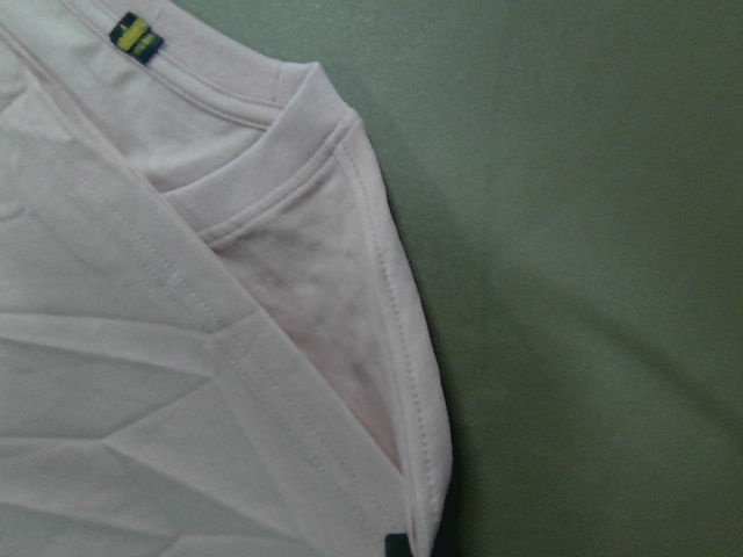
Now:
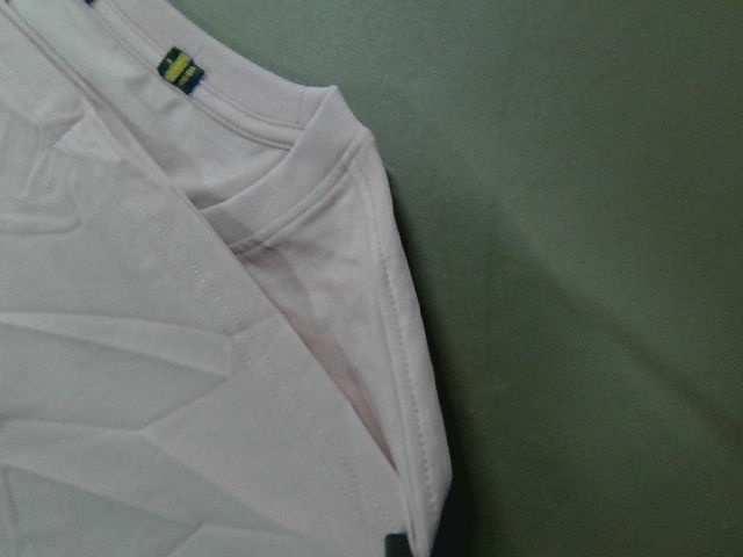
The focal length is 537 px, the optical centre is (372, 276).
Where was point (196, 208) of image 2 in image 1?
[158, 193]
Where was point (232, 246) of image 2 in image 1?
[201, 235]
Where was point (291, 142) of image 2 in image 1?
[268, 121]
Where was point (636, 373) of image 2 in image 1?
[646, 374]
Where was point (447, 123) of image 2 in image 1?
[438, 100]
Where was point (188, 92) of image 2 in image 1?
[145, 62]
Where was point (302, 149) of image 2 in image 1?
[281, 129]
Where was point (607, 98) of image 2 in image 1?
[612, 74]
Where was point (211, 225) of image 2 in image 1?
[178, 213]
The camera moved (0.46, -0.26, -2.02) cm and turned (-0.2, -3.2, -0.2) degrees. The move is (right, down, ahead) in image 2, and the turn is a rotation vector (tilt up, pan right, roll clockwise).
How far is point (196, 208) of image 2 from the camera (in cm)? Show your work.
Same point in image 1: (158, 193)
Lens distortion: small
With the camera's turn undone = (158, 193) rotated by (0.2, 3.2, 0.2) degrees = (192, 192)
Parallax in y = 192 - 208 = -16 px
Pixels from centre = 192 - 276 = -84 px
Depth = (focal length * move down - pixels from centre * move ahead) / parallax = (537 * (-0.26) - (-84) * (-2.02)) / (-16) = (-139.62 - 169.68) / (-16) = -309.3 / (-16) = 19.3 cm
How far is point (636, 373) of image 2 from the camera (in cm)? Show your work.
Same point in image 1: (646, 374)
Lens distortion: small
With the camera's turn undone = (646, 374) rotated by (0.2, 3.2, 0.2) degrees = (684, 376)
Parallax in x = 684 - 636 = 48 px
Pixels from centre = 684 - 372 = 312 px
Depth = (focal length * move right - pixels from centre * move ahead) / parallax = (537 * 0.46 - 312 * (-2.02)) / 48 = (247.02 - (-630.24)) / 48 = 877.26 / 48 = 18.3 cm
